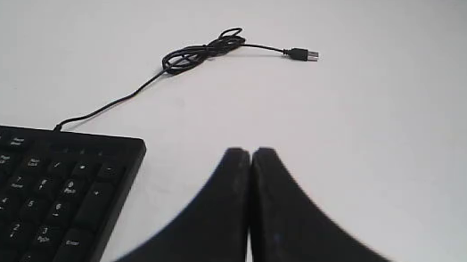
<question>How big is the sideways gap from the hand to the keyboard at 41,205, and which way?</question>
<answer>For the keyboard at 41,205: 134 millimeters to the left.</answer>
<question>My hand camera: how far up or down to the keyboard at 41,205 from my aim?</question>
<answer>About 106 millimeters down.</answer>
